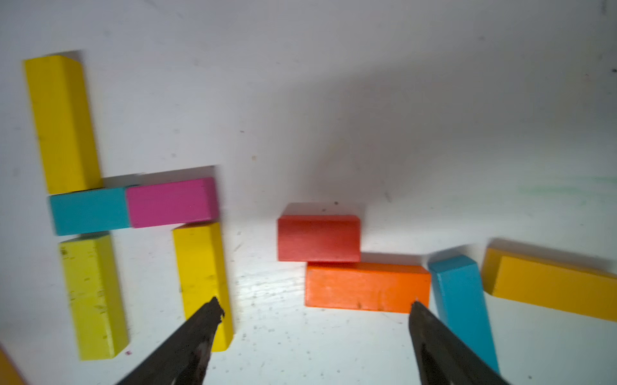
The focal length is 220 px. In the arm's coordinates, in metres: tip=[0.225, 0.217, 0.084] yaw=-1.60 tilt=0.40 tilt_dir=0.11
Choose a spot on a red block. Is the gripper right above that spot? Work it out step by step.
Red block: pixel (319, 238)
Where the gripper would land: (313, 260)
Offset right in the image ≈ 0.004 m
Offset up in the image ≈ 0.015 m
Image right, in the arm's axes = (cos(yaw), sin(yaw)) = (cos(-1.60), sin(-1.60)) = (-0.029, -1.000)
Image up, in the arm's axes = (-sin(yaw), cos(yaw)) = (1.000, -0.029)
Move = offset right * image right + offset up * image up = 0.004 * (-0.029, -1.000) + 0.015 * (1.000, -0.029) = (0.015, -0.004) m
New position = tip + move = (0.225, 0.217) + (0.015, -0.004) = (0.240, 0.213) m
Distance to move = sqrt(0.015^2 + (-0.004)^2) = 0.016 m
Lined up (within 0.02 m)? 0.016 < 0.02, so yes
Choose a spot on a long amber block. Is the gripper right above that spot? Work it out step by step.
Long amber block: pixel (550, 286)
Where the gripper would land: (313, 260)
Offset right in the image ≈ 0.165 m
Offset up in the image ≈ -0.014 m
Image right, in the arm's axes = (cos(yaw), sin(yaw)) = (cos(-1.60), sin(-1.60)) = (-0.029, -1.000)
Image up, in the arm's axes = (-sin(yaw), cos(yaw)) = (1.000, -0.029)
Move = offset right * image right + offset up * image up = 0.165 * (-0.029, -1.000) + (-0.014) * (1.000, -0.029) = (-0.019, -0.165) m
New position = tip + move = (0.225, 0.217) + (-0.019, -0.165) = (0.206, 0.052) m
Distance to move = sqrt((-0.019)^2 + (-0.165)^2) = 0.166 m
Lined up (within 0.02 m)? 0.166 >= 0.02, so no
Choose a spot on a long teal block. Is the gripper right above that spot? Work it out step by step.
Long teal block: pixel (457, 289)
Where the gripper would land: (313, 260)
Offset right in the image ≈ 0.103 m
Offset up in the image ≈ -0.019 m
Image right, in the arm's axes = (cos(yaw), sin(yaw)) = (cos(-1.60), sin(-1.60)) = (-0.029, -1.000)
Image up, in the arm's axes = (-sin(yaw), cos(yaw)) = (1.000, -0.029)
Move = offset right * image right + offset up * image up = 0.103 * (-0.029, -1.000) + (-0.019) * (1.000, -0.029) = (-0.022, -0.102) m
New position = tip + move = (0.225, 0.217) + (-0.022, -0.102) = (0.203, 0.115) m
Distance to move = sqrt((-0.022)^2 + (-0.102)^2) = 0.104 m
Lined up (within 0.02 m)? 0.104 >= 0.02, so no
